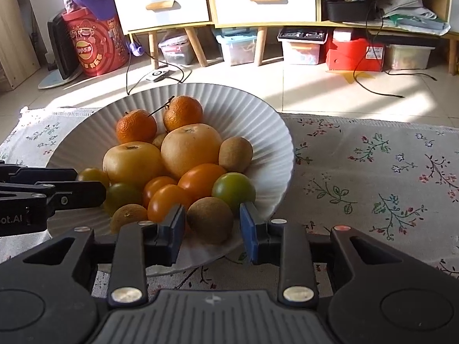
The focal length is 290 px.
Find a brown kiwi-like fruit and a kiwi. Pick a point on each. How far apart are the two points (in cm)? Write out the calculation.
Brown kiwi-like fruit: pixel (132, 212), depth ≈ 17.3 cm
Kiwi: pixel (209, 216), depth ≈ 15.5 cm
Offset in the image plane ≈ 4.8 cm
Depth offset = 17.3 − 15.5 = 1.8 cm
Straight-line distance = √(offset in the image plane² + depth offset²) = √(4.8² + 1.8²) = 5.1 cm
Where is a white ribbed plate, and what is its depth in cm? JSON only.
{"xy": [234, 112], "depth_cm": 26.1}
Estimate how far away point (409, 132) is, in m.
0.25
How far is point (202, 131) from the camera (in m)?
0.22
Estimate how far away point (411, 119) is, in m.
0.73
